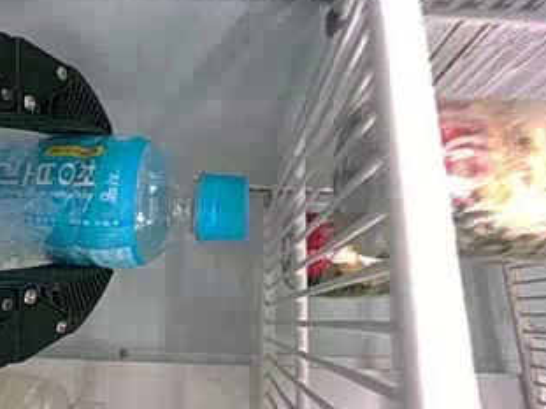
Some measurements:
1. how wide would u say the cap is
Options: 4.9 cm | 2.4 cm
2.4 cm
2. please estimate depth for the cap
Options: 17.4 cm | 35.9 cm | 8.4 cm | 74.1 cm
17.4 cm
